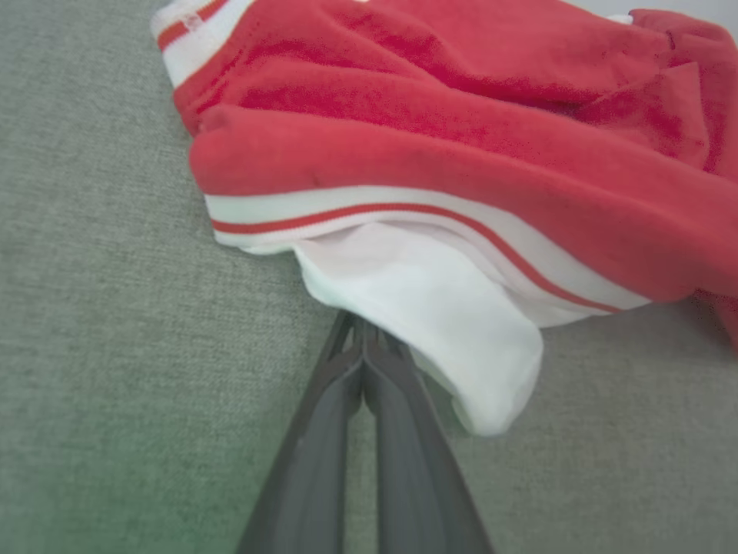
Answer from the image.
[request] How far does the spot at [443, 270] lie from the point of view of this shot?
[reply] Somewhere near 104 millimeters.
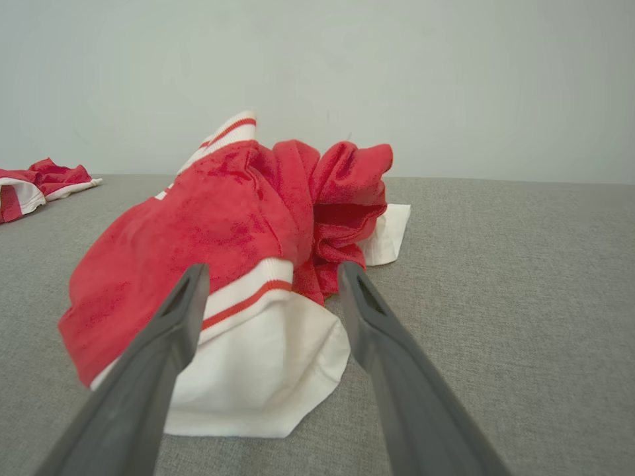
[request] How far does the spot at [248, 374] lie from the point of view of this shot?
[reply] Somewhere near 139 millimeters.
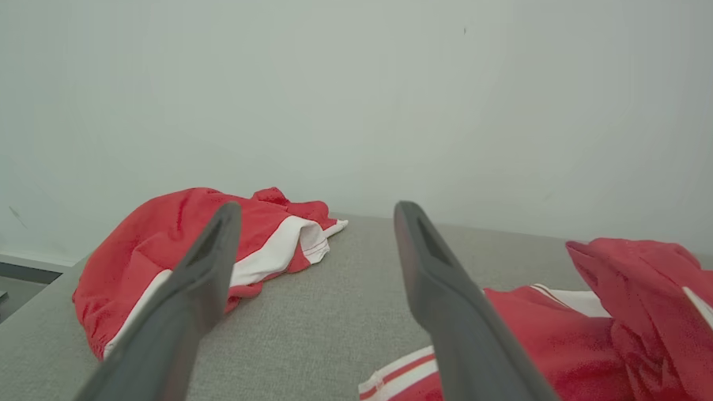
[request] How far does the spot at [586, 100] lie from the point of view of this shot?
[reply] Somewhere near 614 millimeters.
